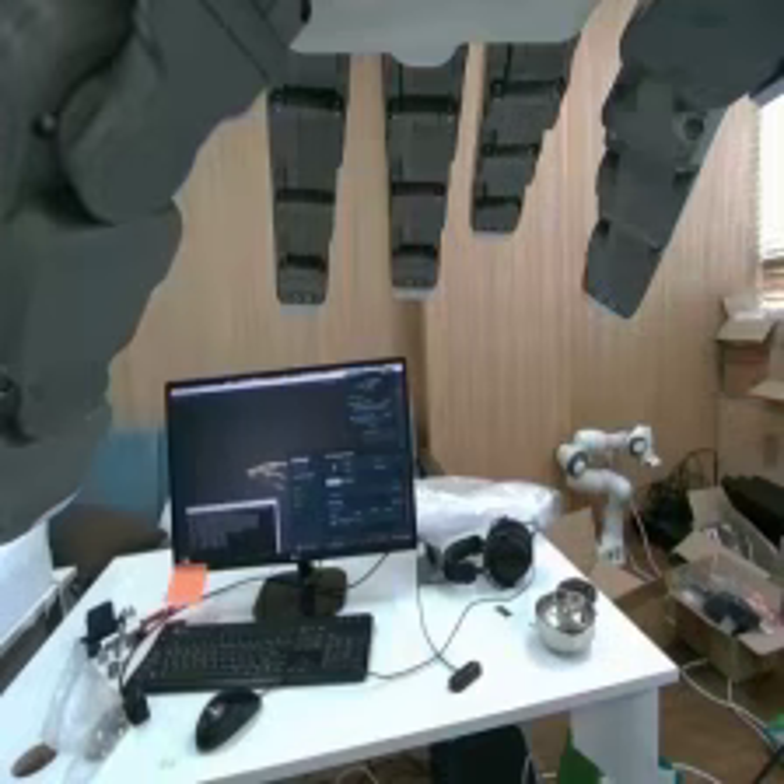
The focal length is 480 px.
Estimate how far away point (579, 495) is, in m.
2.83
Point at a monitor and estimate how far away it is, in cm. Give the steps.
Location: (292, 470)
Opposite edges: (169, 475), (409, 454)
Size in the image = sqrt((409 - 169)^2 + (475 - 454)^2) = 241 px
Real size: about 53.2 cm
Distance from the camera = focal length * real size / size in the image = 480 * 53.2 / 241 = 106.0 cm
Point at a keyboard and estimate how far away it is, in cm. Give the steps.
Location: (257, 652)
Opposite edges: (140, 661), (370, 647)
Size in the image = sqrt((370 - 140)^2 + (661 - 647)^2) = 230 px
Real size: about 44.1 cm
Distance from the camera = focal length * real size / size in the image = 480 * 44.1 / 230 = 92.0 cm
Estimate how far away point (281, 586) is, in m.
1.11
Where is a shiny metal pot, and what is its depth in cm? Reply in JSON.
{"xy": [565, 617], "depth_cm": 87.7}
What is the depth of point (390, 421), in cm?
106.7
